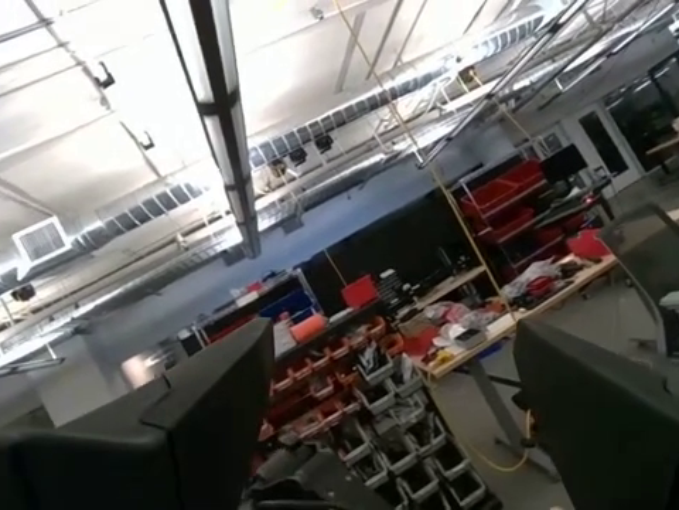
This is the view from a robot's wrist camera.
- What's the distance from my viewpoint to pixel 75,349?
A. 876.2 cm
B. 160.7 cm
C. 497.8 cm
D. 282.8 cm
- C
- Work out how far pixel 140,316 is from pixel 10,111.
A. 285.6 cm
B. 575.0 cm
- A
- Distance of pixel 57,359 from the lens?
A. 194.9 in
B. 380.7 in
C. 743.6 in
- A
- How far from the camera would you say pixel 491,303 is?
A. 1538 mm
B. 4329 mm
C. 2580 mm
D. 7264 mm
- C
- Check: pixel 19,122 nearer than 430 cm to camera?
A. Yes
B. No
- A
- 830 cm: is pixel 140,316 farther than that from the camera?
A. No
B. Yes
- A
